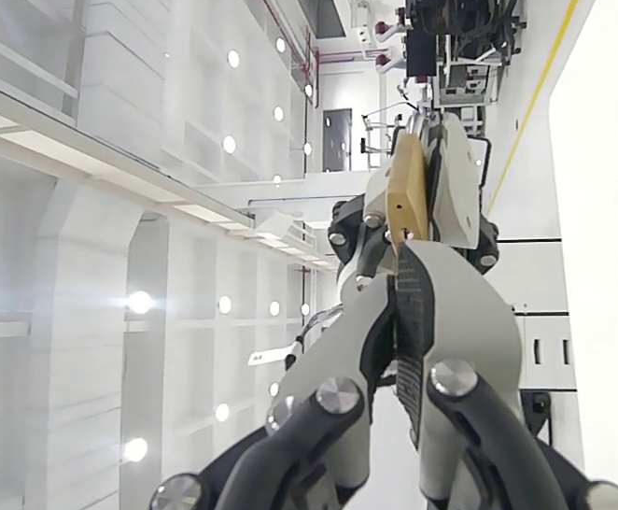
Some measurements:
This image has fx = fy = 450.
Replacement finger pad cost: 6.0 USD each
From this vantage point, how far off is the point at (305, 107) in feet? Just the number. 21.0
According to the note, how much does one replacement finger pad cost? One replacement finger pad costs 6.0 USD.
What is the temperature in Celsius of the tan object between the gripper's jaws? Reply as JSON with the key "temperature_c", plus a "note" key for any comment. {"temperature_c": null, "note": "Temperature can't be told from the photo"}
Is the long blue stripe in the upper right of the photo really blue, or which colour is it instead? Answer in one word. Yellow
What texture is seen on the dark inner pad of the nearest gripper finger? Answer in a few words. Fine parallel ridges
